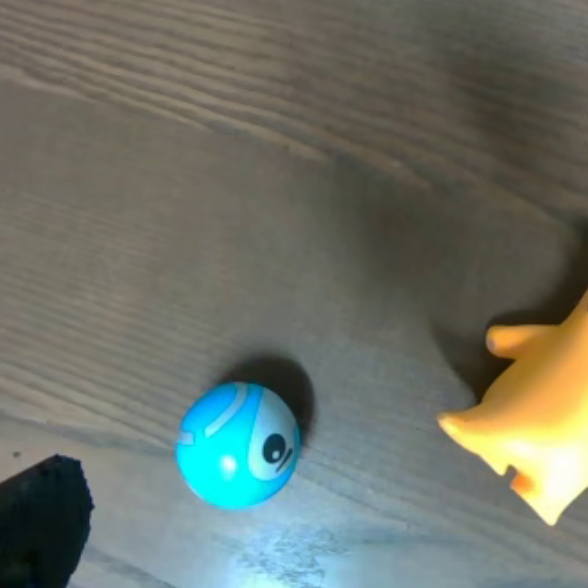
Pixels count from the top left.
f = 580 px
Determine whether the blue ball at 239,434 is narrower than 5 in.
Yes
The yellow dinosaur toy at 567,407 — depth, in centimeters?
25.6 cm
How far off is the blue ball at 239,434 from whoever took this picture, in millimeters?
261 mm
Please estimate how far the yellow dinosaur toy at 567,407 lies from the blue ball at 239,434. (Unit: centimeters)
14.6 cm
